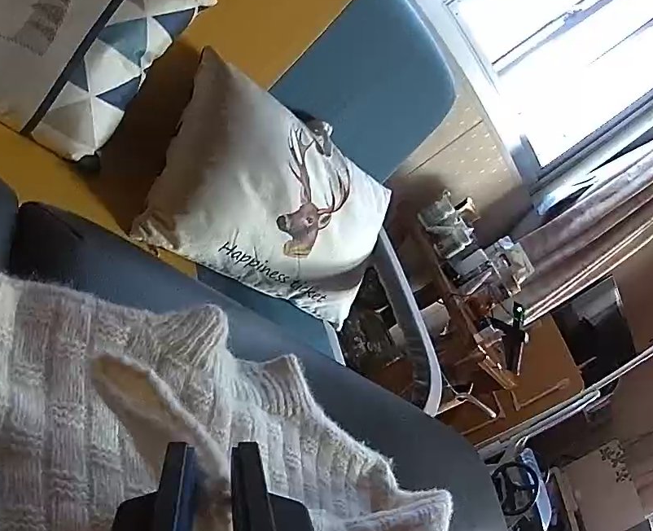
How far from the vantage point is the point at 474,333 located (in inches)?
52.01

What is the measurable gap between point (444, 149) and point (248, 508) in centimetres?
150.8

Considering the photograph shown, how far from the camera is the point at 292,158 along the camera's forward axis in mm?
802

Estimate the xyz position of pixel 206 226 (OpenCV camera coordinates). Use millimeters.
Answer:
(-175, -58, 720)

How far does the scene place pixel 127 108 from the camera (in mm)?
697

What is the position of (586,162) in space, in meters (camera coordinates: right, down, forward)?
(1.030, -0.415, 1.742)

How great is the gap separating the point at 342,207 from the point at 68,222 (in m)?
0.65

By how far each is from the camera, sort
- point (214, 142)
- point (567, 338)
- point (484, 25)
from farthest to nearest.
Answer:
point (567, 338) > point (484, 25) > point (214, 142)

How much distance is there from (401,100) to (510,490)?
1.40 m

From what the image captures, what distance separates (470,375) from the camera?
156.6cm

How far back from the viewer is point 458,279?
1.45 metres

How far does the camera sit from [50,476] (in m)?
0.18

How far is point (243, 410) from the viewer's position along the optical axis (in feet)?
1.02

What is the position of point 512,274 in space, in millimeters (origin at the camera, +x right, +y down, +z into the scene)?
(625, 15, 1593)

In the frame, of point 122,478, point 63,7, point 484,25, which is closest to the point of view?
point 122,478

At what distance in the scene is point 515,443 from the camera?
1.73 m

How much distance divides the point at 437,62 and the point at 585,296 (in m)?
2.11

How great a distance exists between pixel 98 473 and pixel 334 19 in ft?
2.73

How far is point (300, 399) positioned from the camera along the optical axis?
0.37 m

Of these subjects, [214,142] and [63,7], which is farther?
[214,142]

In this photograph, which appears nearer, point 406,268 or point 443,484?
point 443,484

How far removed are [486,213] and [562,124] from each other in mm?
462
